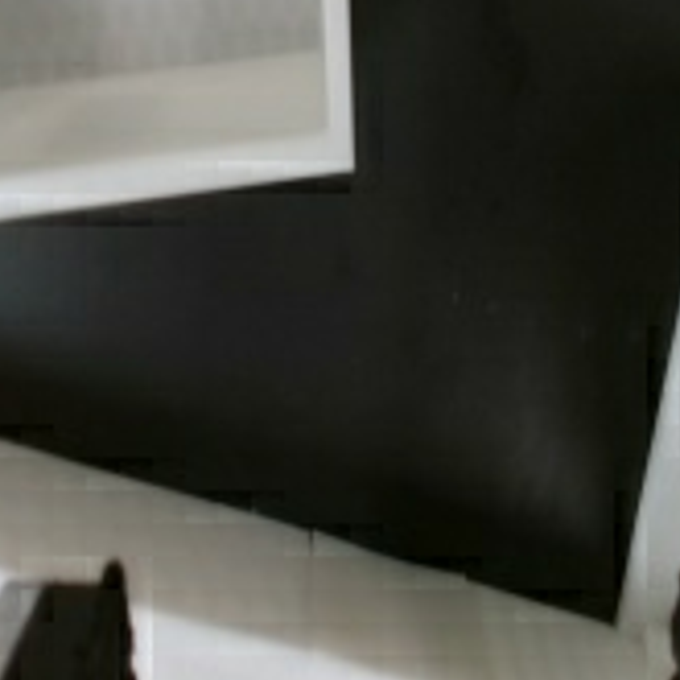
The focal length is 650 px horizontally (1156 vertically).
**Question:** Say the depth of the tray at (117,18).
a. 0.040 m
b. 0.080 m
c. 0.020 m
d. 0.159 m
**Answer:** d

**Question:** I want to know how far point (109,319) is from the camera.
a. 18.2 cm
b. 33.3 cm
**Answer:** a

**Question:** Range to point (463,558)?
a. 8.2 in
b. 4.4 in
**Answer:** a

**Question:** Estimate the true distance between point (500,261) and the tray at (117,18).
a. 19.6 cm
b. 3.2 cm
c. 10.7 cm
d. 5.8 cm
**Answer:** c

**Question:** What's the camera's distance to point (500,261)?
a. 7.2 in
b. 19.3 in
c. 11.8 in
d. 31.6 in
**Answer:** a

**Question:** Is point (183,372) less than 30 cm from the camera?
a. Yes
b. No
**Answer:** a

